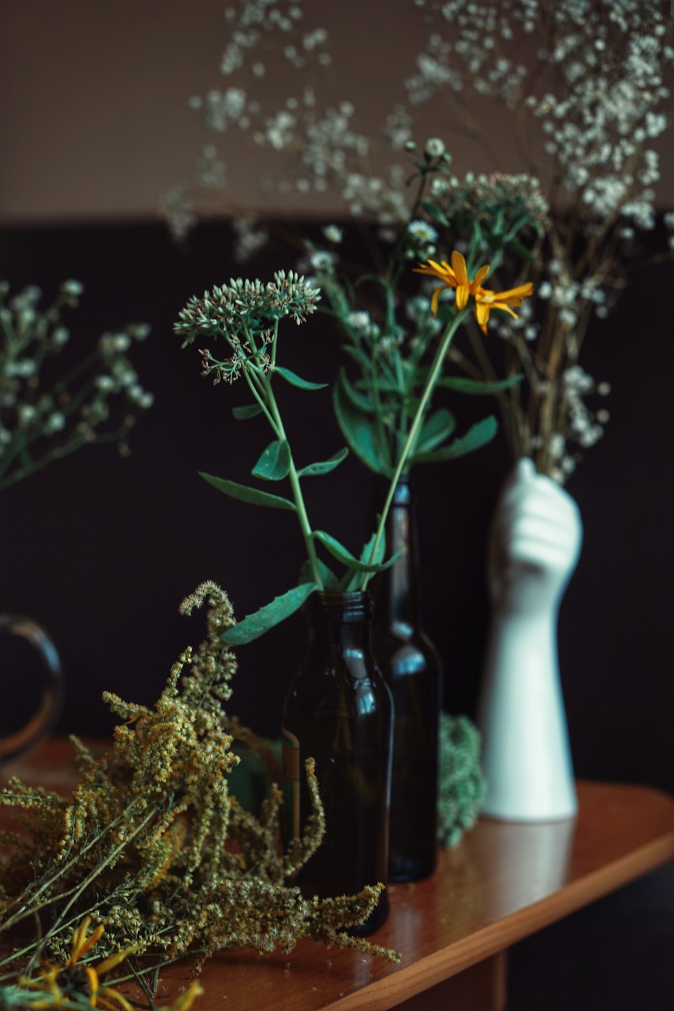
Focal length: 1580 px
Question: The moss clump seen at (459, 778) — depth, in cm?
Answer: The depth is 100.4 centimetres.

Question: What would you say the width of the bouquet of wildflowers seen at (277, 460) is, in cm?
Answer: 13.1 centimetres wide.

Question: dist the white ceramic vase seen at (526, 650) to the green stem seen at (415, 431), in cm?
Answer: 27.3 centimetres

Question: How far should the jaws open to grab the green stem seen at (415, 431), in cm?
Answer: 0.5 centimetres wide.

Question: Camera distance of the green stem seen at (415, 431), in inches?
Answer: The camera is 34.3 inches from the green stem seen at (415, 431).

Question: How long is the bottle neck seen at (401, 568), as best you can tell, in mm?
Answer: Maybe 94 millimetres.

